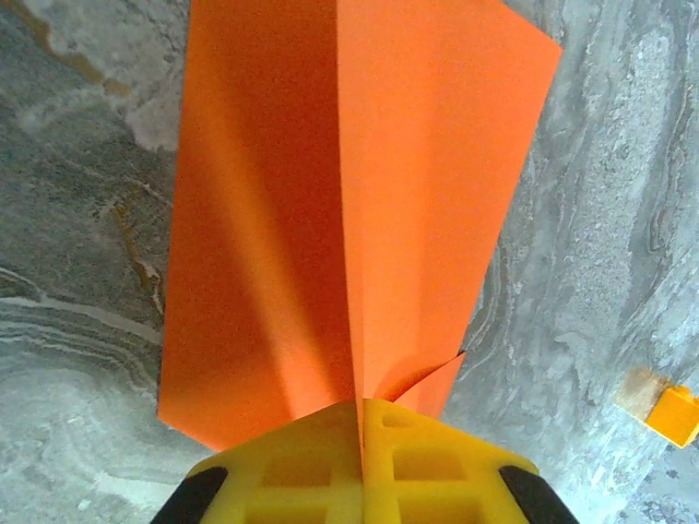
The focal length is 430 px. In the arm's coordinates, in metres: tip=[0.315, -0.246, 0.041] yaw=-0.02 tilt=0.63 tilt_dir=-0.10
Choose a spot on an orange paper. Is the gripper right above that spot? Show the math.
Orange paper: pixel (355, 135)
Where the gripper would land: (313, 371)
Offset right in the image ~ 0.015 m
Offset up in the image ~ 0.055 m
Image right, in the arm's axes = (cos(yaw), sin(yaw)) = (cos(-0.02), sin(-0.02)) = (1.000, -0.020)
Image up, in the arm's axes = (-sin(yaw), cos(yaw)) = (0.020, 1.000)
Move = offset right * image right + offset up * image up = 0.015 * (1.000, -0.020) + 0.055 * (0.020, 1.000) = (0.016, 0.055) m
New position = tip + move = (0.315, -0.246) + (0.016, 0.055) = (0.331, -0.191) m
Distance to move = sqrt(0.016**2 + 0.055**2) = 0.057 m
Lined up (within 0.02 m)? 0.057 >= 0.02, so no
